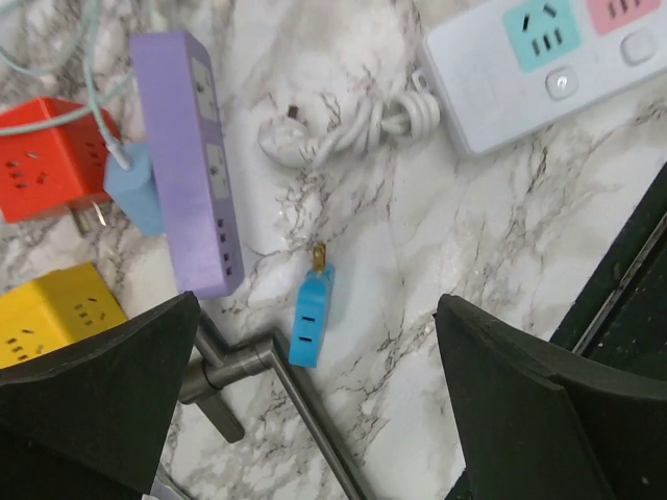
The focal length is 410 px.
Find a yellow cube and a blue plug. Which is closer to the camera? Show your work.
Yellow cube: at (66, 306), depth: about 26.6 cm
Blue plug: at (314, 299), depth: about 23.3 cm
Depths: 23.3 < 26.6
Closer: blue plug
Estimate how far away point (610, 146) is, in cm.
25.8
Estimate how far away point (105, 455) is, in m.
0.09
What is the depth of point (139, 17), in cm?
26.9
